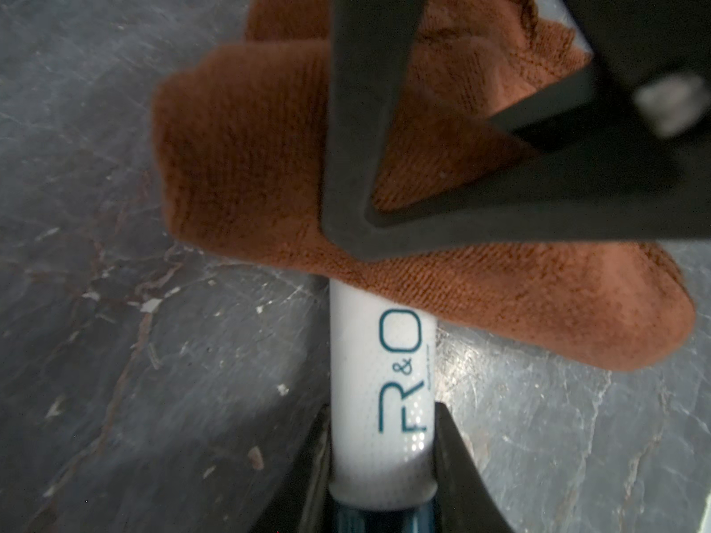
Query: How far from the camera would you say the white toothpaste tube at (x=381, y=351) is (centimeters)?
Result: Somewhere near 7.9 cm.
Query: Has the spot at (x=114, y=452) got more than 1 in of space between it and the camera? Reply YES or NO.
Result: YES
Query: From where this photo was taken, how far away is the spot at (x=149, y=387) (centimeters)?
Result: 9.4 cm or so.
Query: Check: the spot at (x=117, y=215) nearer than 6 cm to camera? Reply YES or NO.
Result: NO
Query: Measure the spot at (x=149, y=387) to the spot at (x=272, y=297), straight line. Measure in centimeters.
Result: Approximately 4.2 cm.
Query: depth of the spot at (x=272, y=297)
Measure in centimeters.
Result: Looks like 10.6 cm.
